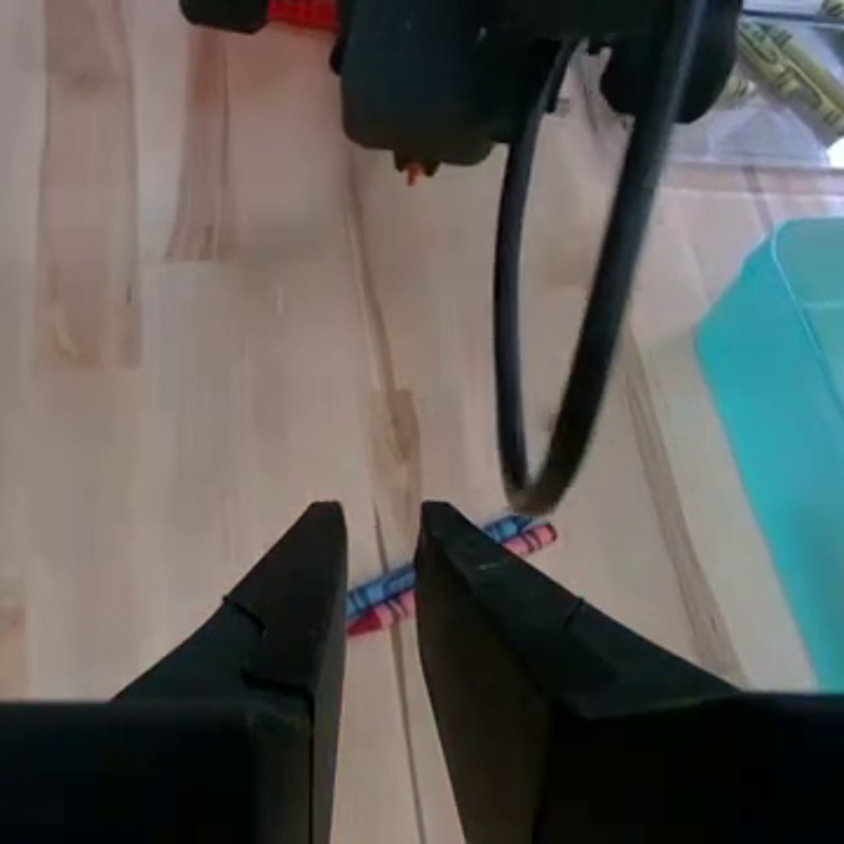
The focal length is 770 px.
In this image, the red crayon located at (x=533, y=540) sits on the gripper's right.
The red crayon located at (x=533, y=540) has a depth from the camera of thirty centimetres.
